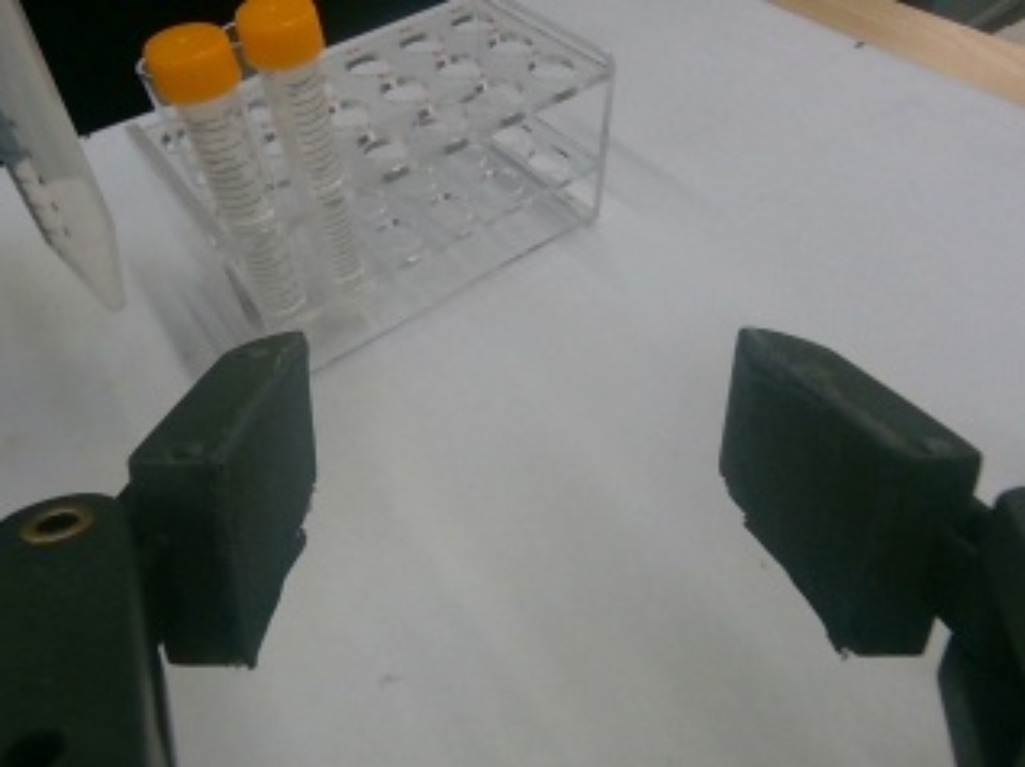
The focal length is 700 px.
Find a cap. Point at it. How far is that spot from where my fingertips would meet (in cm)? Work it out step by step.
Where the fingertips would meet: pixel (525, 427), depth ≈ 11.2 cm
Cap: pixel (188, 53), depth ≈ 16.5 cm
Ahead = object depth - fingertip depth = 16.5 - 11.2 = 5.3 cm
Right of the fingertips ≈ -7.5 cm
Down from the fingertips ≈ -8.6 cm
Straight-line distance = √(ahead² + right² + down²) = √(5.3² + (-7.5)² + (-8.6)²) = 12.6 cm
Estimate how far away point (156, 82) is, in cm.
17.0
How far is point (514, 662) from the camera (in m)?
0.19
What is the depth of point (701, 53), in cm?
38.6
